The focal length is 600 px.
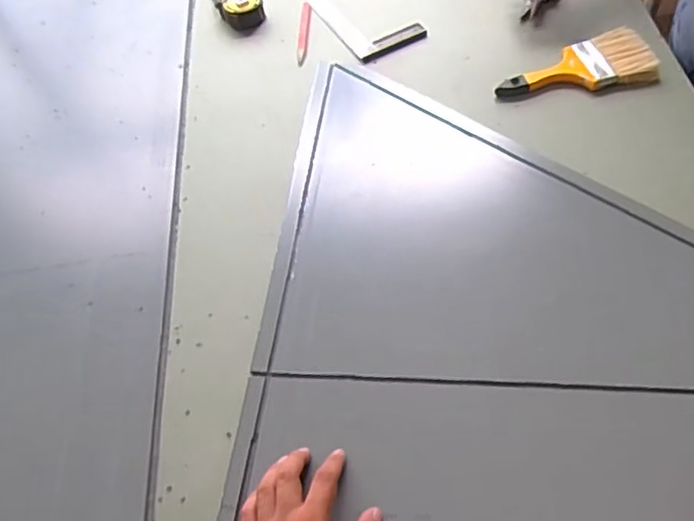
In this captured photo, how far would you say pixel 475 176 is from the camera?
0.781 meters

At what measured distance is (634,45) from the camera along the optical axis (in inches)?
33.81

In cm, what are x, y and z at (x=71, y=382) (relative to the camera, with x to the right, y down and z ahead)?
(-29.3, 13.1, 69.6)

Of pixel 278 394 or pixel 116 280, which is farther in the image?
pixel 116 280

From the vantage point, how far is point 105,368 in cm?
70.6

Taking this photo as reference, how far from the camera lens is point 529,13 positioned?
954 millimetres

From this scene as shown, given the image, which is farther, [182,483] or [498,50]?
[498,50]

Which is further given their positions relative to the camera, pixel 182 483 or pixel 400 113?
pixel 400 113

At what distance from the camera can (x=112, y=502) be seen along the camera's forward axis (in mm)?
628

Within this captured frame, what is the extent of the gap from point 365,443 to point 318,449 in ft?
0.161

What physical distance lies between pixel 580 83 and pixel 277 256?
1.683 feet

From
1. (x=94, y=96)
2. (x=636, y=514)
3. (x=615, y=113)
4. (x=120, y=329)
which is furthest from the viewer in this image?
(x=94, y=96)

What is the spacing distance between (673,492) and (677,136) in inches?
19.04

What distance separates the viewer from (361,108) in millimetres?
880

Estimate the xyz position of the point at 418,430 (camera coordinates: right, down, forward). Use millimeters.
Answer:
(75, 176, 625)

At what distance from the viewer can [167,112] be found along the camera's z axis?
915 millimetres

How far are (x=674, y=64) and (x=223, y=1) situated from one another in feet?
2.361

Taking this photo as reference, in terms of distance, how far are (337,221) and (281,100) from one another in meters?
0.248

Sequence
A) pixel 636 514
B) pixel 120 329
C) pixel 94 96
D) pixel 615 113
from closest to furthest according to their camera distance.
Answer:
pixel 636 514
pixel 120 329
pixel 615 113
pixel 94 96

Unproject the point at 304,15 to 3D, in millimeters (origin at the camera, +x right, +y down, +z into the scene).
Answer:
(-68, -403, 1003)

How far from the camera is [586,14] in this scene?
961mm

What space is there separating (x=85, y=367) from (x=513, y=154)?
0.578 m

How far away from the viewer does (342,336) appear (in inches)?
27.41
